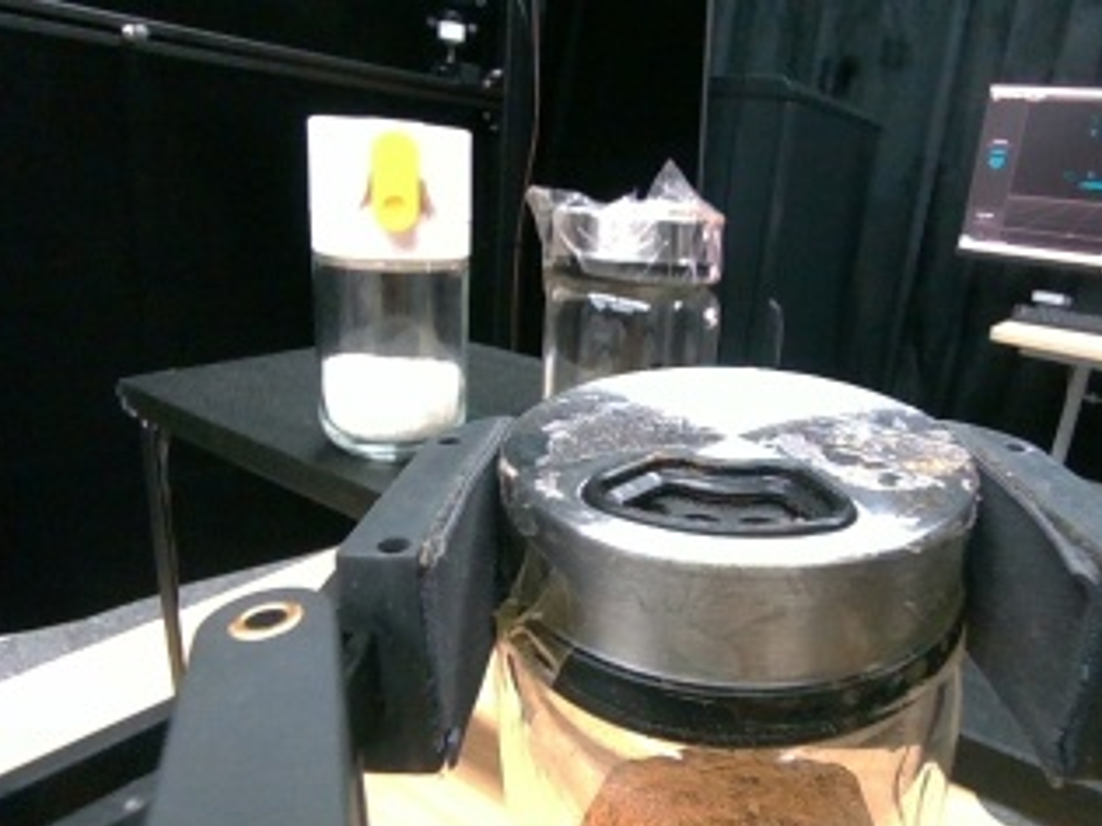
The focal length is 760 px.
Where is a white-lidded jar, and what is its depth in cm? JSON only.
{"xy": [386, 166], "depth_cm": 25.7}
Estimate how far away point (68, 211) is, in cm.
103.1
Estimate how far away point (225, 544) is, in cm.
134.4
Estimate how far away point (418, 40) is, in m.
1.35
